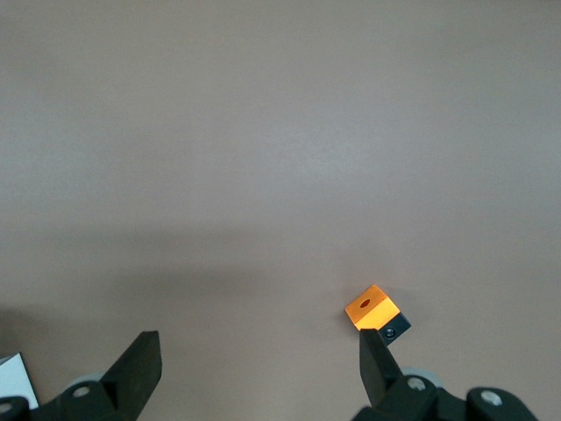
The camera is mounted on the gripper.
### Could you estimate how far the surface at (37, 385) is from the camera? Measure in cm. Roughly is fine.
61 centimeters

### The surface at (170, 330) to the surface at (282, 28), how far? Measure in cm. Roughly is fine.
57 centimeters

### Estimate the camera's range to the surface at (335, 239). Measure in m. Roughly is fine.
0.61 meters

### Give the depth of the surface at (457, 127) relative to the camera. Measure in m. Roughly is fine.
0.60 meters

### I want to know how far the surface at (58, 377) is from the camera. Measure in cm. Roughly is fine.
61 centimeters

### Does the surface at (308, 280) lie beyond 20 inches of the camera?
yep

